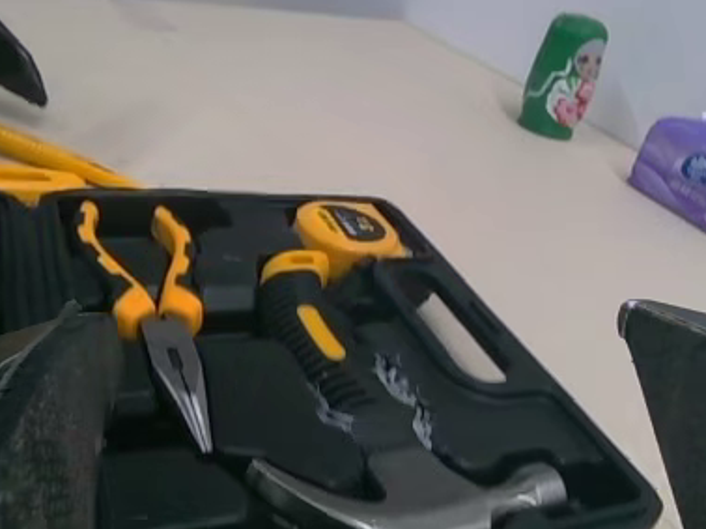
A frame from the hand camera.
In this image, is the surface at (178, 434) over 48 centimeters away from the camera? Answer yes or no. no
Next: the surface at (507, 131) or the surface at (219, 486), which is closer to the camera? the surface at (219, 486)
Pick the farther one: the surface at (144, 387) or the surface at (593, 144). the surface at (593, 144)
Does the surface at (564, 114) lie farther from the camera than the surface at (8, 410)? Answer yes or no. yes
Kindly provide the distance between the surface at (144, 387) and the surface at (8, 410). 18.8 centimeters
how far away is the surface at (507, 131) from the surface at (593, 144) 9.3 centimeters
